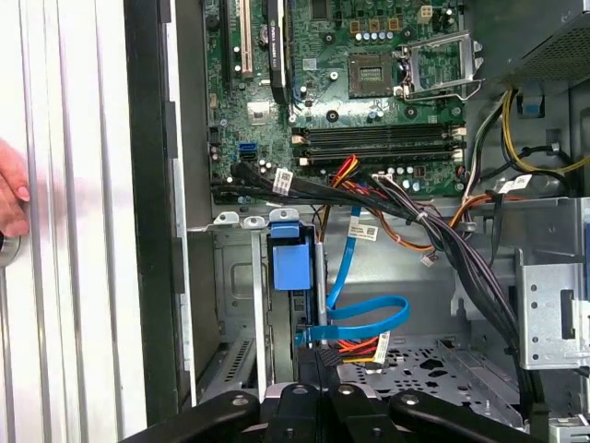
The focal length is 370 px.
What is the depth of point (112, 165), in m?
0.377
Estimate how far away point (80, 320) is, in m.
0.382
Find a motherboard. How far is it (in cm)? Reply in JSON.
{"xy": [310, 77], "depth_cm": 35.1}
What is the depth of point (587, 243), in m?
0.203
